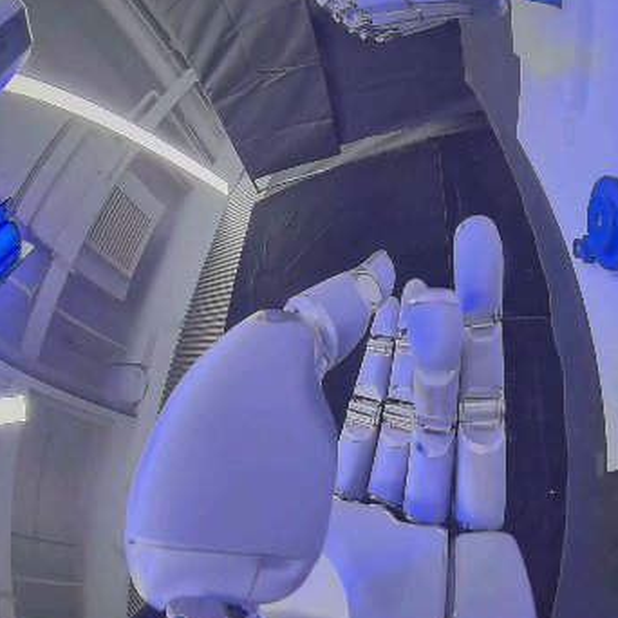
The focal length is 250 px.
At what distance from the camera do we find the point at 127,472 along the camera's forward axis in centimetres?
113.1

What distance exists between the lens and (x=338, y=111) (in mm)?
1108

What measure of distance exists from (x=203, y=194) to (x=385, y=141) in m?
1.633

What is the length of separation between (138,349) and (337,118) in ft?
5.662

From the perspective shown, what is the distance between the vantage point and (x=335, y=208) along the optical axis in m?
1.140

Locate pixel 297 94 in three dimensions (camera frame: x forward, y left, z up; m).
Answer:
(1.050, 0.063, 0.834)

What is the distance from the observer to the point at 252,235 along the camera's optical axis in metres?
1.403

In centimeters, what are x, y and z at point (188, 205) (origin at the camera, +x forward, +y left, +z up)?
(211.7, 111.8, 80.8)

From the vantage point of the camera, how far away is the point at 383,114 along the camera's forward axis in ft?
3.524

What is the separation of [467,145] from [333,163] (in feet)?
2.285

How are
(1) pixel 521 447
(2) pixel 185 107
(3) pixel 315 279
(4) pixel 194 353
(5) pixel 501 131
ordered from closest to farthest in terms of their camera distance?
(5) pixel 501 131 → (1) pixel 521 447 → (3) pixel 315 279 → (4) pixel 194 353 → (2) pixel 185 107

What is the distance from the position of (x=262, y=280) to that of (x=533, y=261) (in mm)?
1130

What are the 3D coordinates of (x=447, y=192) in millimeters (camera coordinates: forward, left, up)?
(868, -544, 393)

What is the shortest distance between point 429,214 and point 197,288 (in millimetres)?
1317

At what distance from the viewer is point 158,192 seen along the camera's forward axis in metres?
2.031

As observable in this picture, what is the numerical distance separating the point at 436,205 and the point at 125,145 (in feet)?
5.893

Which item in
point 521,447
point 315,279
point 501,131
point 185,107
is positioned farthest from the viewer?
point 185,107

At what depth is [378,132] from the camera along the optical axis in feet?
3.782

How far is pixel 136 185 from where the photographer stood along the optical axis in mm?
1706

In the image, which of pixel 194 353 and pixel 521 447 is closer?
pixel 521 447

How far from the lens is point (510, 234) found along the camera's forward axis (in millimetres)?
696

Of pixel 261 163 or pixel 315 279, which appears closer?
pixel 315 279
